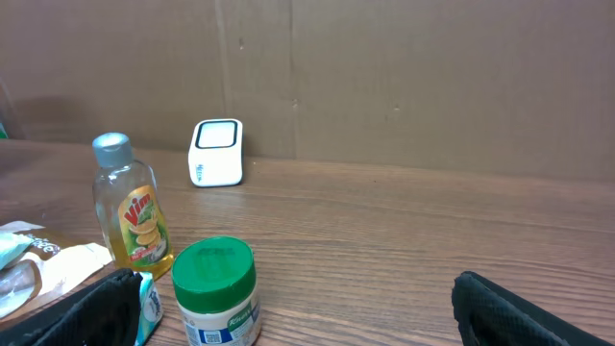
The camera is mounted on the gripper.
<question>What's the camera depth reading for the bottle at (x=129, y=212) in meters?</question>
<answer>0.306 m</answer>
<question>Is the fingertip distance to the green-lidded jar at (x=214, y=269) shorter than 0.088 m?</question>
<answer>no</answer>
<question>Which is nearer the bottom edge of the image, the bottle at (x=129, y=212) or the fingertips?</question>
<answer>the fingertips</answer>
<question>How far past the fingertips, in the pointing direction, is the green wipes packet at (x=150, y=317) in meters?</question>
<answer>0.128 m</answer>
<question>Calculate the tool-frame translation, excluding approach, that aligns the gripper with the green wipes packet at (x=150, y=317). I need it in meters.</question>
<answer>0.141 m to the left / 0.166 m down</answer>
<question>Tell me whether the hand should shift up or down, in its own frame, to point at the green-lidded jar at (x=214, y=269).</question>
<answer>down</answer>
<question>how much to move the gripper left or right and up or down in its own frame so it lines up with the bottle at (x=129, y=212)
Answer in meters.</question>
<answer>0.175 m to the left / 0.093 m down</answer>
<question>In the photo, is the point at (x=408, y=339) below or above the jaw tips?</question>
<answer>below</answer>
